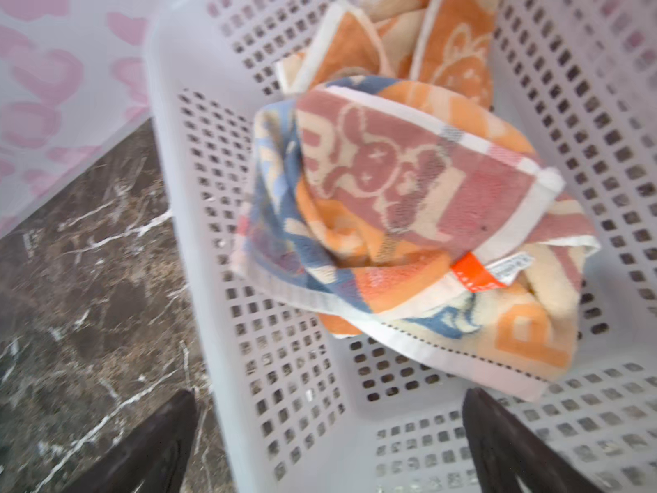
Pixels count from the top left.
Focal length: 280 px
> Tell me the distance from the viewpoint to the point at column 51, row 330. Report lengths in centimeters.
35.2 centimeters, roughly.
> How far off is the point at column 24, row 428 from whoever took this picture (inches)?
It's roughly 13.7 inches from the lens.
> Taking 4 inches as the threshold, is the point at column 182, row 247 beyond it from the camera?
yes
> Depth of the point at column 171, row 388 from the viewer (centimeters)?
It's about 28.4 centimeters away.
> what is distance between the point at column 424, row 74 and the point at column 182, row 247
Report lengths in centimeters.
The distance is about 20.7 centimeters.
